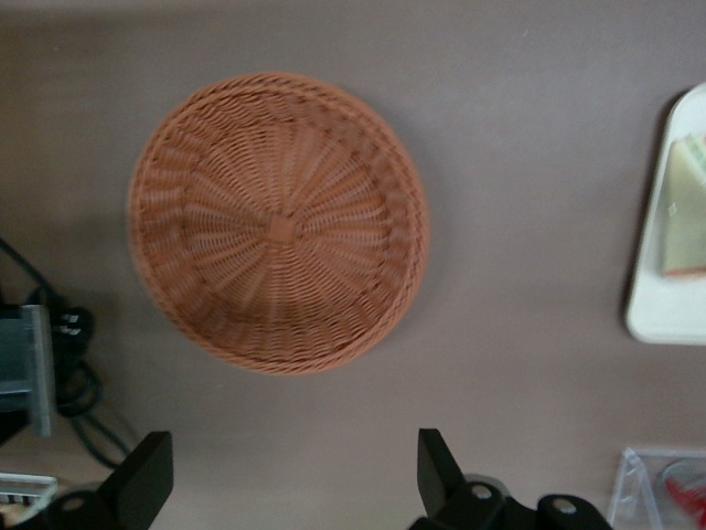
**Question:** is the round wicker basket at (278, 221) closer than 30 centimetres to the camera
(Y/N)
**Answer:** N

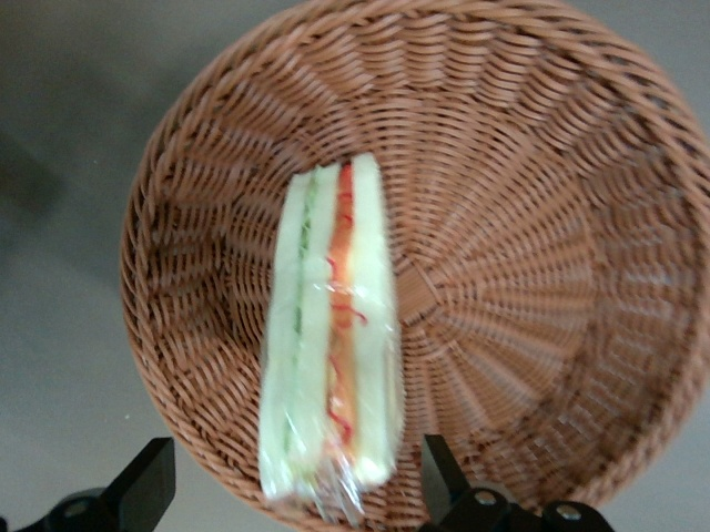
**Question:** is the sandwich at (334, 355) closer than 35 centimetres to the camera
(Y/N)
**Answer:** Y

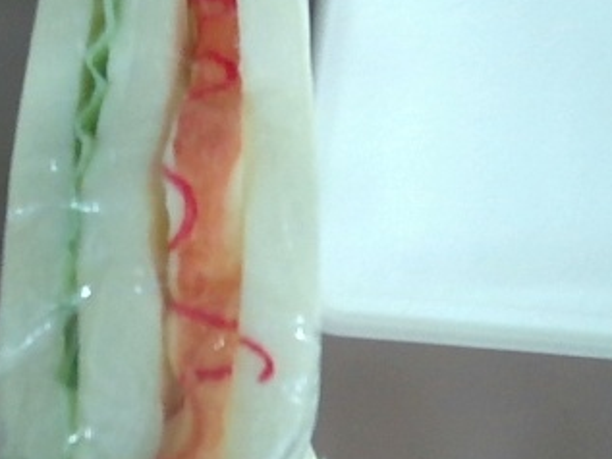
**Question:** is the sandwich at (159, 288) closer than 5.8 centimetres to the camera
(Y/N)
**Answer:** N

